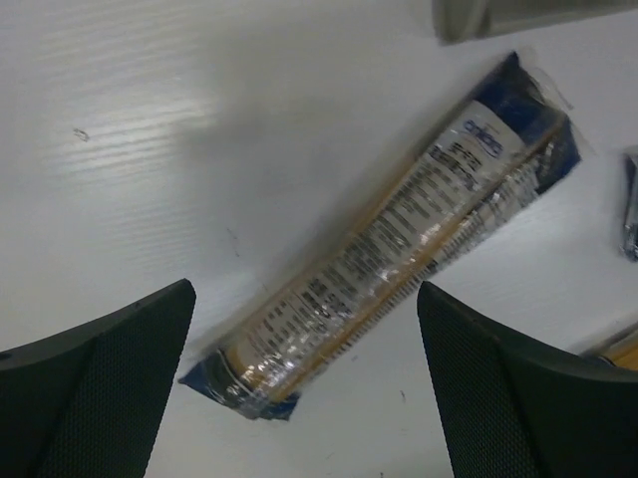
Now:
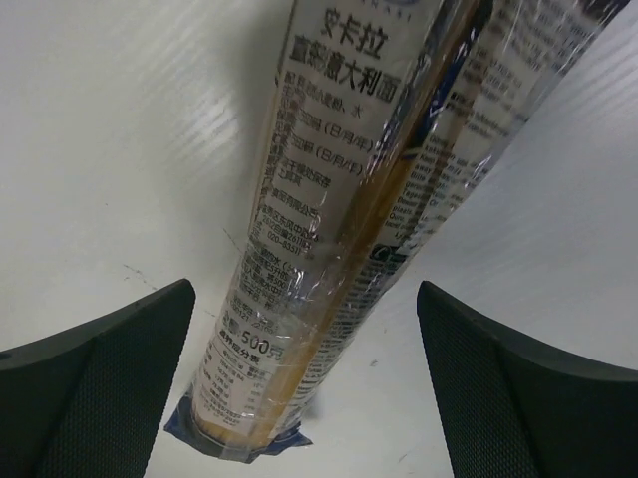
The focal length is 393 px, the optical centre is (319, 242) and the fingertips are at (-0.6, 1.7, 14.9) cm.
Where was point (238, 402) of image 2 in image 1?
[291, 352]
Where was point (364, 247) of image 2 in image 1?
[424, 260]
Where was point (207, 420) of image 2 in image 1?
[252, 366]
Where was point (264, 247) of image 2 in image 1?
[373, 242]
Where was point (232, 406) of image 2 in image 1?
[284, 355]
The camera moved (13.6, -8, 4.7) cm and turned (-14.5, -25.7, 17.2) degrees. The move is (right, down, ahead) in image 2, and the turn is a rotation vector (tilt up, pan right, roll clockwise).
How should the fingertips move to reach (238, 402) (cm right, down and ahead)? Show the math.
In image 1: (291, 352)
Lens distortion: small
With the camera's turn undone = (291, 352) rotated by (14.5, 25.7, -17.2) degrees = (492, 230)
Disparity in x = 492 - 238 = 254 px
Pixels from centre = 492 - 319 = 173 px
Depth = (focal length * move right - pixels from centre * move ahead) / disparity = (393 * 13.6 - 173 * 4.7) / 254 = (5344.8 - 813.1) / 254 = 4531.7 / 254 = 17.8 cm
Right of the camera = (x - centre x) * depth / focal length = (238 - 319) * 17.8 / 393 = -3.7 cm
Down from the camera = (y - centre y) * depth / focal length = (402 - 242) * 17.8 / 393 = 7.2 cm
Offset = (right, down, depth) - fingertips = (-3.7, 7.2, 17.8) - (-0.6, 1.7, 14.9) = (-3.1, 5.5, 2.9) cm
Between the fingers? no
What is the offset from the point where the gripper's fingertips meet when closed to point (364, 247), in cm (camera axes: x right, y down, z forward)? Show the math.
In image 1: (424, 260)
Lens distortion: small
With the camera's turn undone = (424, 260) rotated by (14.5, 25.7, -17.2) degrees = (647, 75)
Disparity in x = 647 - 364 = 283 px
Pixels from centre = 647 - 319 = 328 px
Depth = (focal length * move right - pixels from centre * move ahead) / disparity = (393 * 13.6 - 328 * 4.7) / 283 = (5344.8 - 1541.6) / 283 = 3803.2 / 283 = 13.4 cm
Right of the camera = (x - centre x) * depth / focal length = (364 - 319) * 13.4 / 393 = 1.5 cm
Down from the camera = (y - centre y) * depth / focal length = (247 - 242) * 13.4 / 393 = 0.2 cm
Offset = (right, down, depth) - fingertips = (1.5, 0.2, 13.4) - (-0.6, 1.7, 14.9) = (2.1, -1.5, -1.5) cm
Between the fingers? no
